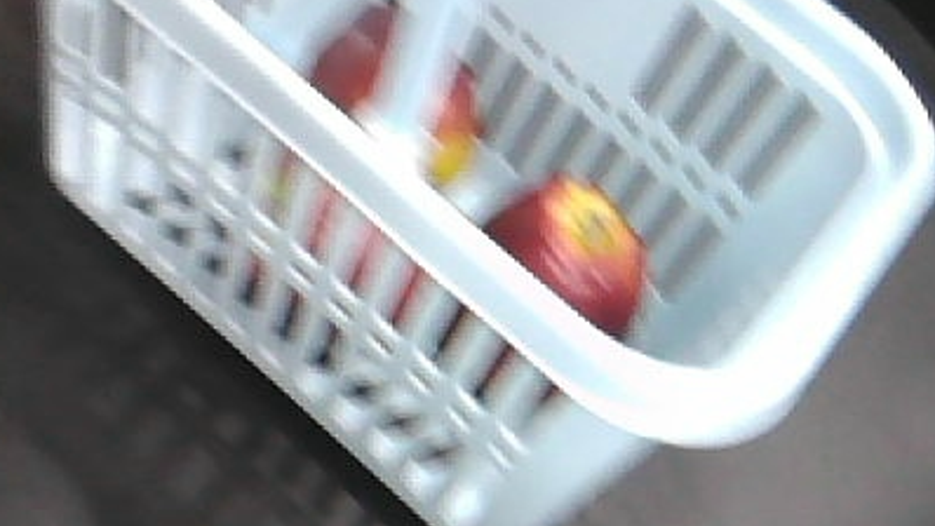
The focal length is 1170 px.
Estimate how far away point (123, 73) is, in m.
0.344
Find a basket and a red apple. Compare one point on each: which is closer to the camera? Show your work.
Basket: pixel (649, 57), depth ≈ 44.2 cm
Red apple: pixel (567, 233), depth ≈ 40.0 cm
Compare the depths: 40.0 < 44.2
Closer to the camera: red apple
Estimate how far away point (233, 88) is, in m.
0.303
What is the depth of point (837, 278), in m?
0.347
